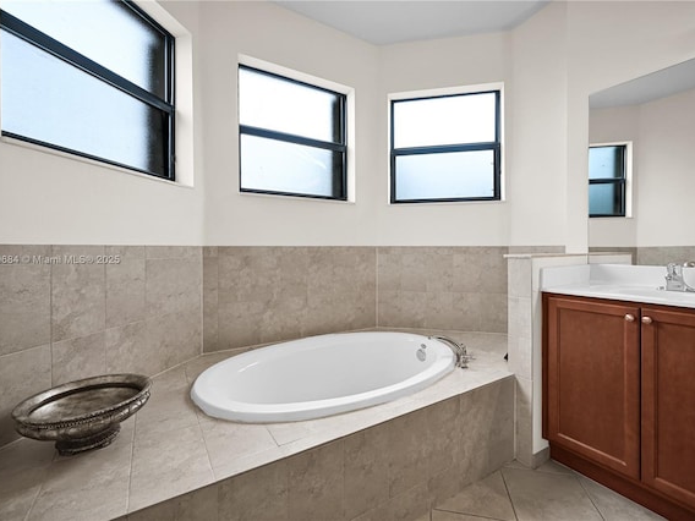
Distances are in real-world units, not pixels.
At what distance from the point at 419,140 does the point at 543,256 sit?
1.59 meters

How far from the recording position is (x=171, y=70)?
6.94 feet

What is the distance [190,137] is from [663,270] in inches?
108

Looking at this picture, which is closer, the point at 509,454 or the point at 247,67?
the point at 509,454

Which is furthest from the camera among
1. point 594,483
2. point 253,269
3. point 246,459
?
point 253,269

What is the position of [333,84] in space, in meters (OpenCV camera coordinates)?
(-0.11, -1.38, 2.68)

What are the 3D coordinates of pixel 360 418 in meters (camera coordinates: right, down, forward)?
(0.05, 0.60, 1.28)

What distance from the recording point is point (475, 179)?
2.76 m

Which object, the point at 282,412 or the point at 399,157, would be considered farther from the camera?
the point at 399,157

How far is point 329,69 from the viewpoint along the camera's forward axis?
2618mm

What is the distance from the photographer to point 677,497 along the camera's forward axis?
1237mm

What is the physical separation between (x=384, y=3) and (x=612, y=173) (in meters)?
1.83

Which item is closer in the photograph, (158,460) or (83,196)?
(158,460)

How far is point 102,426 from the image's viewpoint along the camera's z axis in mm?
1073

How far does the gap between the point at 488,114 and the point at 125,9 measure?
249 centimetres

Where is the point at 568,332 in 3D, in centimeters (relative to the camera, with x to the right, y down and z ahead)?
(105, 34, 159)

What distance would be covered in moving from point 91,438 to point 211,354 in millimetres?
1046

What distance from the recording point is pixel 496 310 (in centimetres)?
261

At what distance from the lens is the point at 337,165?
2.81 metres

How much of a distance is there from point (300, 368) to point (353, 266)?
0.95 m

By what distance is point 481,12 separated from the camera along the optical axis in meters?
2.37

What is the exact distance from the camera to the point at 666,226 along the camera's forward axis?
67.6 inches

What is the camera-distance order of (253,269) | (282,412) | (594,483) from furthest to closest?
(253,269)
(594,483)
(282,412)
